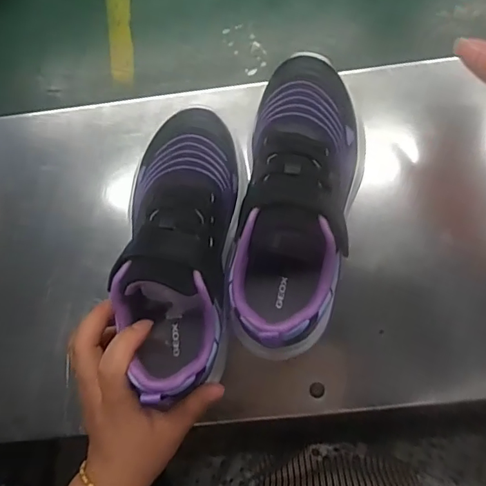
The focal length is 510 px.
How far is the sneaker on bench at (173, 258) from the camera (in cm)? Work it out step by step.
Edges: (186, 108), (162, 407)
Real size ≈ 21.0 cm
Size in pixels = √((186 − 162)² + (407 − 108)²) = 300 px
Distance from the camera = focal length × real size ÷ size in pixels = 510 × 21.0 ÷ 300 = 35.7 cm
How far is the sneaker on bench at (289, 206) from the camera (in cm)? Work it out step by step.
Edges: (324, 57), (274, 360)
Real size ≈ 21.9 cm
Size in pixels = √((324 − 274)² + (360 − 57)²) = 307 px
Distance from the camera = focal length × real size ÷ size in pixels = 510 × 21.9 ÷ 307 = 36.4 cm
